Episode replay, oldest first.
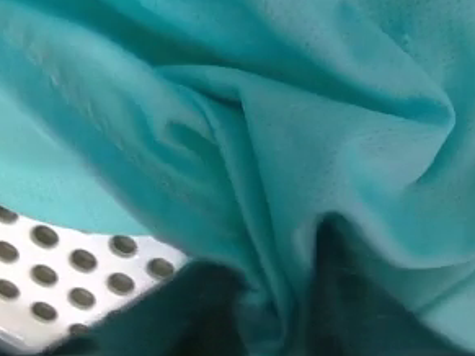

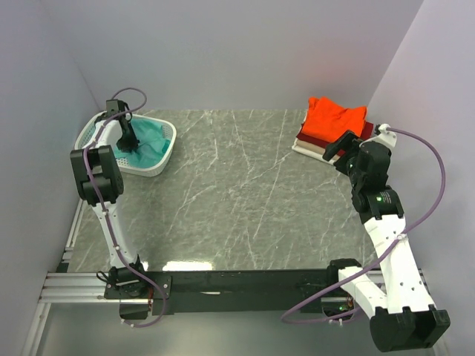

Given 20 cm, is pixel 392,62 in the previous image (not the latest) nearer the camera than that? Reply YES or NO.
YES.
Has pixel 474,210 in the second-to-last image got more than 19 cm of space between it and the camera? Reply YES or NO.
NO.
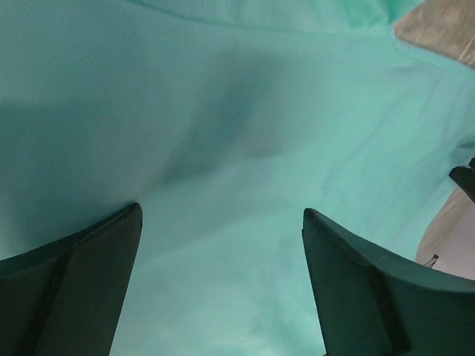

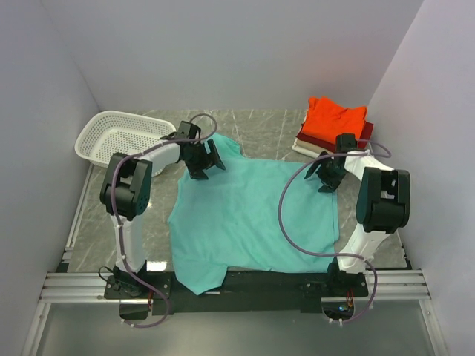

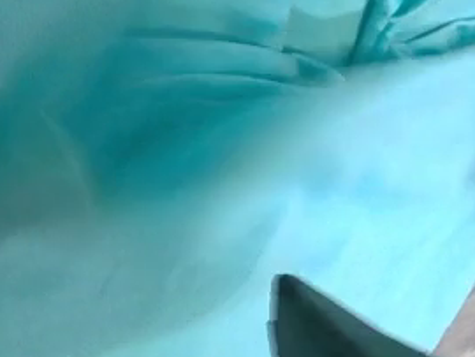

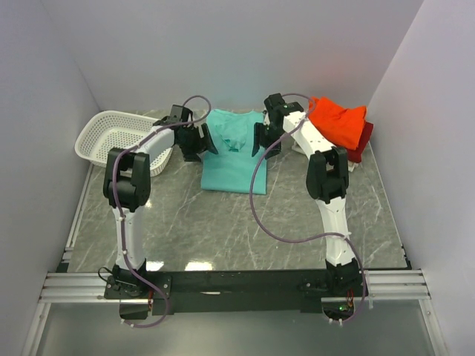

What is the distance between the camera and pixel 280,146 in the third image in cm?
Somewhere near 18.3 cm.
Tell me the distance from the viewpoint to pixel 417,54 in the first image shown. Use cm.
I'd say 11.1 cm.
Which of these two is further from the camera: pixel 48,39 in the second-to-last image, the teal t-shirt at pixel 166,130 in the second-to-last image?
That would be the teal t-shirt at pixel 166,130 in the second-to-last image.
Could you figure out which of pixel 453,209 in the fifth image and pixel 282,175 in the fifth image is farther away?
Pixel 453,209 in the fifth image, I'd say.
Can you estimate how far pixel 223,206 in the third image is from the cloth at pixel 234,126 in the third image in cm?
About 5.0 cm, straight-line.
